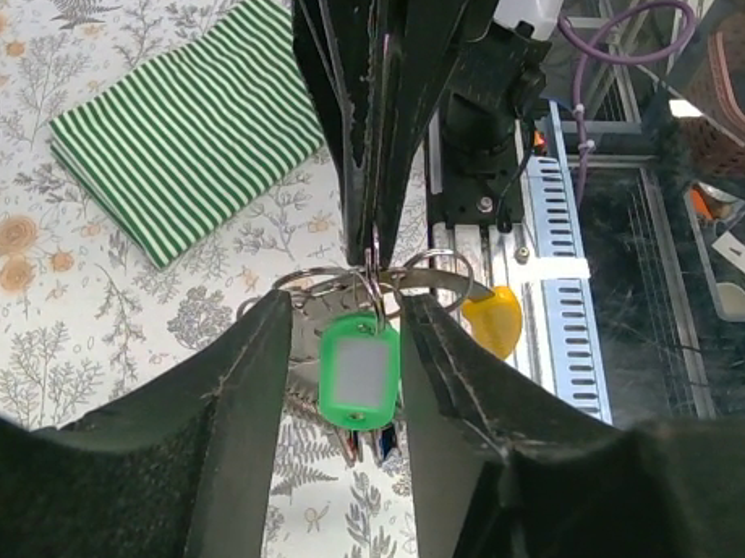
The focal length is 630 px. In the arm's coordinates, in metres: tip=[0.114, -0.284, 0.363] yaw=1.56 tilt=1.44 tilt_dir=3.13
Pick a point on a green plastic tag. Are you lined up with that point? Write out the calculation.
Green plastic tag: pixel (358, 356)
Where the gripper would land, going straight down: (341, 335)
Gap right in the image ≈ 0.005 m
Gap up in the image ≈ -0.005 m
Image right, in the arm's axes = (cos(yaw), sin(yaw)) = (cos(1.56), sin(1.56)) = (0.011, 1.000)
Image up, in the arm's axes = (-sin(yaw), cos(yaw)) = (-1.000, 0.011)
Move = gap right * image right + gap up * image up = 0.005 * (0.011, 1.000) + (-0.005) * (-1.000, 0.011) = (0.005, 0.005) m
Target = tip + move = (0.114, -0.284) + (0.005, 0.005) = (0.119, -0.279) m
Distance to move = sqrt(0.005^2 + 0.005^2) = 0.007 m
Lined up (within 0.02 m)? 0.007 < 0.02, so yes
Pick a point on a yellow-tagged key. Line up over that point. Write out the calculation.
Yellow-tagged key: pixel (494, 316)
Where the gripper would land, going straight down: (341, 335)
Gap right in the image ≈ 0.047 m
Gap up in the image ≈ 0.017 m
Image right, in the arm's axes = (cos(yaw), sin(yaw)) = (cos(1.56), sin(1.56)) = (0.011, 1.000)
Image up, in the arm's axes = (-sin(yaw), cos(yaw)) = (-1.000, 0.011)
Move = gap right * image right + gap up * image up = 0.047 * (0.011, 1.000) + 0.017 * (-1.000, 0.011) = (-0.016, 0.047) m
Target = tip + move = (0.114, -0.284) + (-0.016, 0.047) = (0.098, -0.237) m
Distance to move = sqrt((-0.016)^2 + 0.047^2) = 0.050 m
Already lined up (within 0.02 m)? 0.050 >= 0.02, so no
